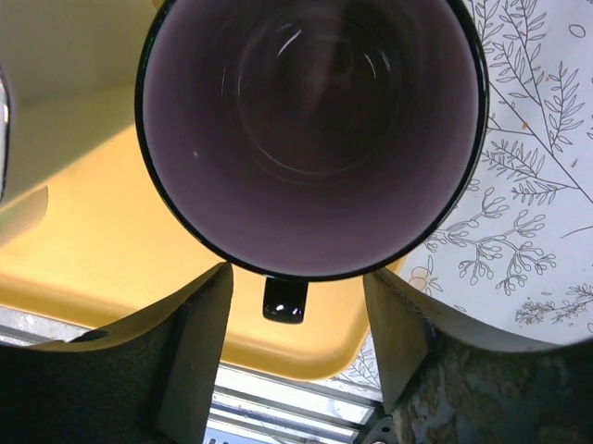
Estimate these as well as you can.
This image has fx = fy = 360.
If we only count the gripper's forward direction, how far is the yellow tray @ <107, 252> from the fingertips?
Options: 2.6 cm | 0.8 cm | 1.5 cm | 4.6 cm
4.6 cm

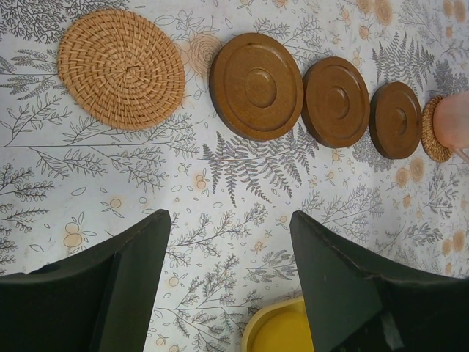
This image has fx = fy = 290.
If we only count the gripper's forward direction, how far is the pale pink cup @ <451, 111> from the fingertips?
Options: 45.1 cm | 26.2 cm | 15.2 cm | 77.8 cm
26.2 cm

